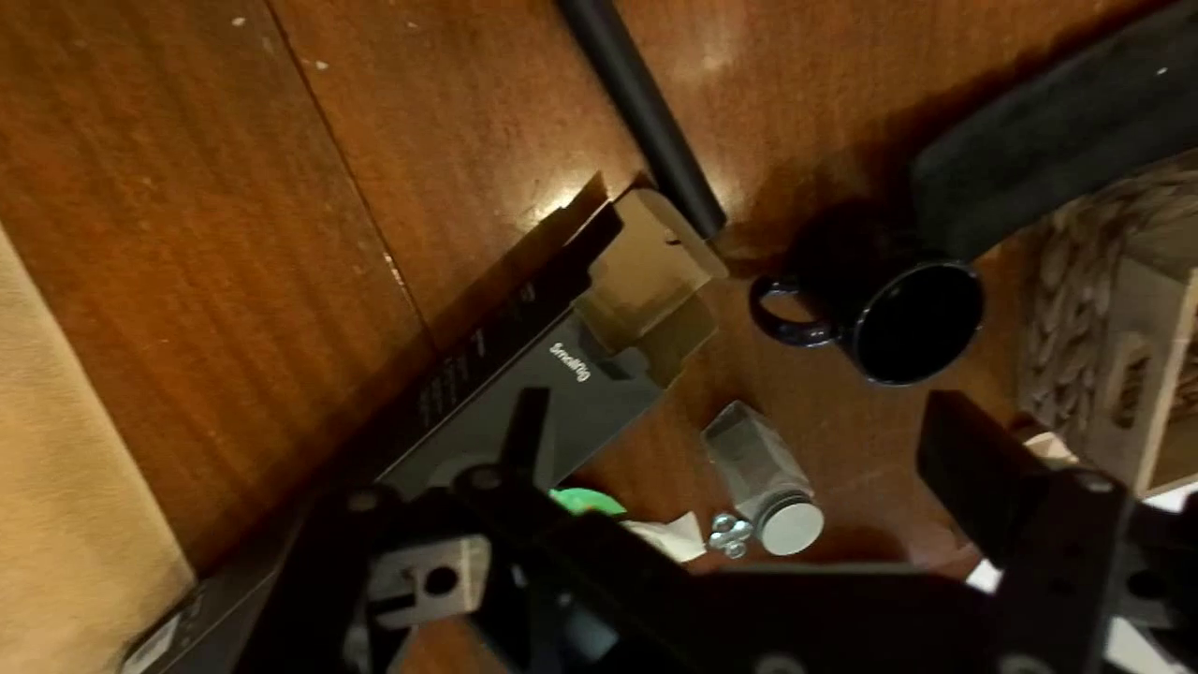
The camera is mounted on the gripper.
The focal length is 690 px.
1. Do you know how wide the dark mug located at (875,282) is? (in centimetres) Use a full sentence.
The width across the dark mug located at (875,282) works out to 12.1 centimetres.
